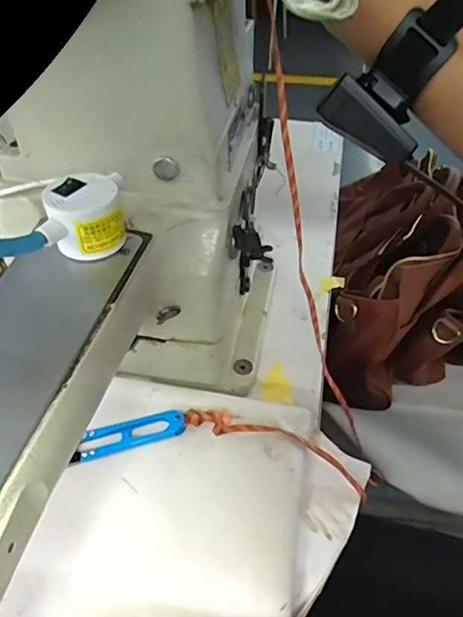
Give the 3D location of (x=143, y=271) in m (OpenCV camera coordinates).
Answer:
(-0.048, -0.020, 0.275)

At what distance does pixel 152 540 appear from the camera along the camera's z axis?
29.8cm

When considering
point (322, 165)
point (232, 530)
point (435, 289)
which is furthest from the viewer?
point (322, 165)

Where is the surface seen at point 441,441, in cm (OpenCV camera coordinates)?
(28.3, 18.0, 66.0)

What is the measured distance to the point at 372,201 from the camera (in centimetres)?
71.2

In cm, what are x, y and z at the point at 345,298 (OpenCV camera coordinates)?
(11.6, -1.0, 50.5)

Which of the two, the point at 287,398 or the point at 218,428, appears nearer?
the point at 218,428

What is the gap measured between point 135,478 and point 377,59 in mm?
311

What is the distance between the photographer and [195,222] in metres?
0.293

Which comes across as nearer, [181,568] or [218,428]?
[181,568]

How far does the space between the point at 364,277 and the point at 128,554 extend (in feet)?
1.260

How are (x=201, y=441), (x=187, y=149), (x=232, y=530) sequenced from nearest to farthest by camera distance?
(x=187, y=149) < (x=232, y=530) < (x=201, y=441)

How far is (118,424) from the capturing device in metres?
0.343

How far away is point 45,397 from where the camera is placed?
0.683 feet

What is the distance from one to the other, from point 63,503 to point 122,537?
0.044 meters

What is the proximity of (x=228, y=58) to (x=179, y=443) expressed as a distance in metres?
0.244

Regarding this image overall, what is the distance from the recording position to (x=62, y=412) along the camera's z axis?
0.692ft

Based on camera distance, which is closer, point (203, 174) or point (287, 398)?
point (203, 174)

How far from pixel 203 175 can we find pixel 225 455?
17.9 centimetres

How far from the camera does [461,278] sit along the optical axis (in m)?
0.500

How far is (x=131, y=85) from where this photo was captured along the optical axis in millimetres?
259

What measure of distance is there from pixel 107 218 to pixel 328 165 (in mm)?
435

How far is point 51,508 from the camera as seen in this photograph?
1.018 ft
